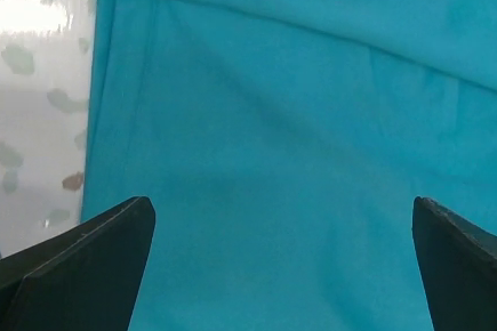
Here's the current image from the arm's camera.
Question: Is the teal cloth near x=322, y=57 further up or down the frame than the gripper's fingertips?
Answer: Up.

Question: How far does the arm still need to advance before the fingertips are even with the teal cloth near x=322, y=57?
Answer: ~0.128 metres.

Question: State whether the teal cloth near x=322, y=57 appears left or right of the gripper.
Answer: Right.

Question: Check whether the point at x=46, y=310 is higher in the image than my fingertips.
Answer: No.

